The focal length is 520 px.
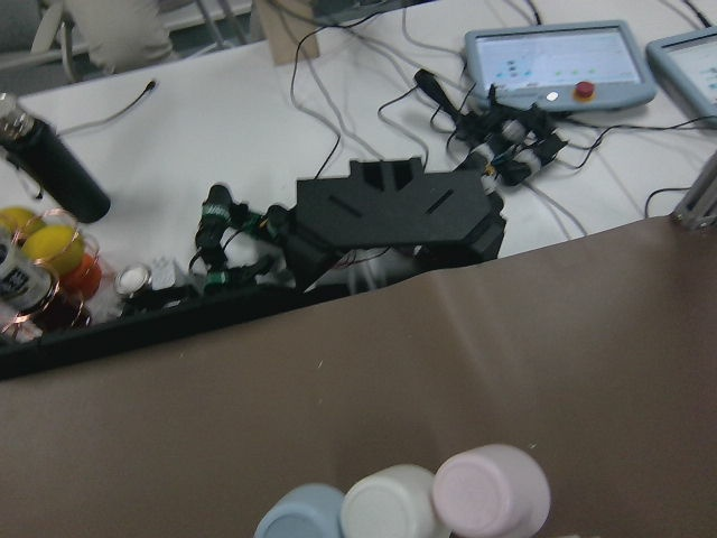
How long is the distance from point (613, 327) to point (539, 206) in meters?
0.222

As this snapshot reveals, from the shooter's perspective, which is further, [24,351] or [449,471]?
[24,351]

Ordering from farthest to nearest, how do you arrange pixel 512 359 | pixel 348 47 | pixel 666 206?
1. pixel 348 47
2. pixel 666 206
3. pixel 512 359

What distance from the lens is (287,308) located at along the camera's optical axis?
617mm

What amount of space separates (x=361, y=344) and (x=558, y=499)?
0.245m

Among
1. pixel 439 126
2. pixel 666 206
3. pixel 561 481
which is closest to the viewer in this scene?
pixel 561 481

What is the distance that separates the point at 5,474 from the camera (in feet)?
1.750

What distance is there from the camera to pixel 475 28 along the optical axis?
3.104 ft

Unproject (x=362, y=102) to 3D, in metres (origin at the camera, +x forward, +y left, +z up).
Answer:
(0.877, -0.006, 0.285)

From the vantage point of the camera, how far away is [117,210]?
2.615 ft

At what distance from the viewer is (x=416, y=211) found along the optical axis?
0.620 m

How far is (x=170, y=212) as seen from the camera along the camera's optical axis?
2.583ft

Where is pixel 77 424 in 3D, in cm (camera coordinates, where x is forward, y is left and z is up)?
(55.4, 30.0, -16.2)

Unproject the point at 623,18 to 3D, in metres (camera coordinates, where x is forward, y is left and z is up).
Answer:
(0.920, -0.469, 0.450)

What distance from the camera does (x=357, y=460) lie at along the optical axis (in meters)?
0.519

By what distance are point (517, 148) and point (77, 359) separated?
0.632 m

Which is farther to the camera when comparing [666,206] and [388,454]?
[666,206]

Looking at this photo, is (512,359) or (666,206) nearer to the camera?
(512,359)

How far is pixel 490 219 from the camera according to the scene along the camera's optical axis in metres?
0.620

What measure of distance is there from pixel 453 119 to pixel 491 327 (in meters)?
0.388

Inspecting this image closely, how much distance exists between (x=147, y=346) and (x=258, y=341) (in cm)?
12.7

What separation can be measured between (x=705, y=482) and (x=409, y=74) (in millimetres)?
724

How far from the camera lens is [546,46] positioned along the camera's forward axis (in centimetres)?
86.4
